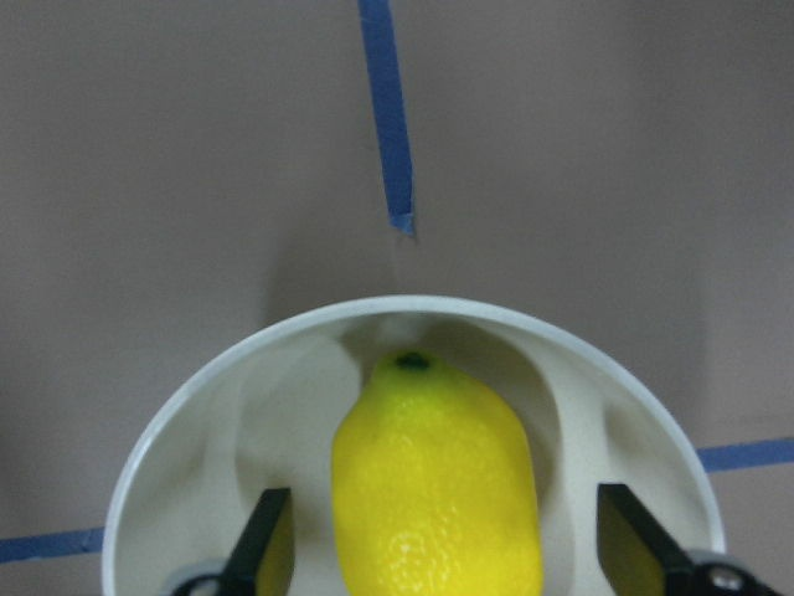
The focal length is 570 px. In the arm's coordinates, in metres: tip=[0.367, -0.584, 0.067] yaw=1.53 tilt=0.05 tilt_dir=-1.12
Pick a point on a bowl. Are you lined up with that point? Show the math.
Bowl: pixel (249, 425)
Spot straight below the gripper: (443, 509)
Gap right in the picture: about -0.064 m
Gap up in the picture: about 0.014 m
Picture right, in the arm's axes = (cos(yaw), sin(yaw)) = (cos(1.53), sin(1.53)) = (0.041, 0.999)
Picture up, in the arm's axes = (-sin(yaw), cos(yaw)) = (-0.999, 0.041)
Move = gap right * picture right + gap up * picture up = -0.064 * (0.041, 0.999) + 0.014 * (-0.999, 0.041) = (-0.017, -0.063) m
New position = tip + move = (0.367, -0.584) + (-0.017, -0.063) = (0.350, -0.647) m
Length of the move = sqrt((-0.017)^2 + (-0.063)^2) = 0.065 m
Lined up (within 0.02 m)? 0.065 >= 0.02, so no
